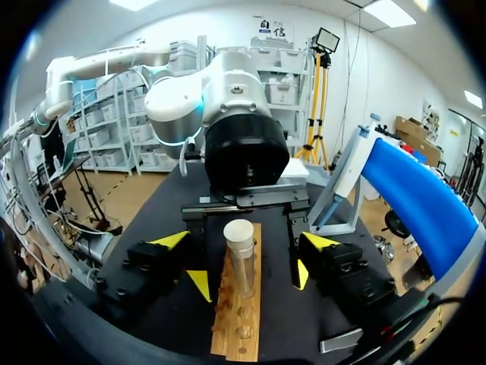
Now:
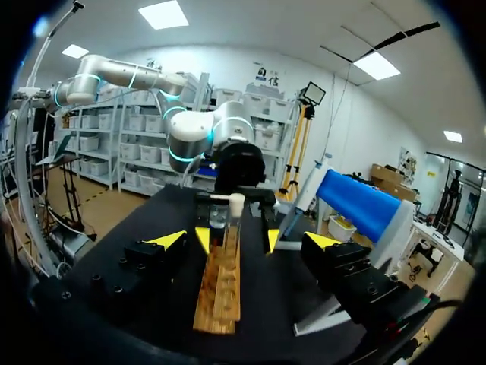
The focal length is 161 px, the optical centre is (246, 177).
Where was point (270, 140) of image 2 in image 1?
[287, 93]
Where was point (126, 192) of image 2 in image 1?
[146, 173]
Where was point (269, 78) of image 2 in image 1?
[274, 30]
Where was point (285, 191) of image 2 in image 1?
[311, 147]
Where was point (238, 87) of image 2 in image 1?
[242, 43]
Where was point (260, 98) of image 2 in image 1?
[268, 51]
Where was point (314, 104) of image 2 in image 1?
[329, 52]
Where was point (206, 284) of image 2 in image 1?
[223, 302]
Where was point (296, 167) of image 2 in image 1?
[319, 120]
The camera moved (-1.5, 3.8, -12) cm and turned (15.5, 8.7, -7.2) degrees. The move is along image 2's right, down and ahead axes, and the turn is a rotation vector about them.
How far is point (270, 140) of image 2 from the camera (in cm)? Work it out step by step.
In image 1: (287, 93)
Lens distortion: too large to triangulate
Depth ≈ 180.8 cm
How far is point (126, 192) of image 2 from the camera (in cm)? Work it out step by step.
In image 1: (146, 173)
Lens distortion: too large to triangulate
Depth ≈ 198.0 cm
